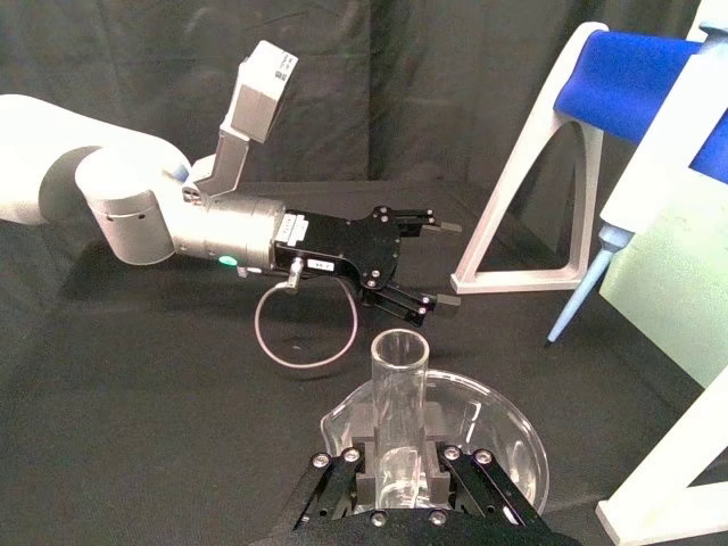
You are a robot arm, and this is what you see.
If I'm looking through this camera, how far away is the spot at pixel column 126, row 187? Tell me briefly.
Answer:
Close to 322mm.
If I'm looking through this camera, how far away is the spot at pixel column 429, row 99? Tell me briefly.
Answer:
Close to 747mm.
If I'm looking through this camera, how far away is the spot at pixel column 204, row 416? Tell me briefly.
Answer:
Close to 344mm.
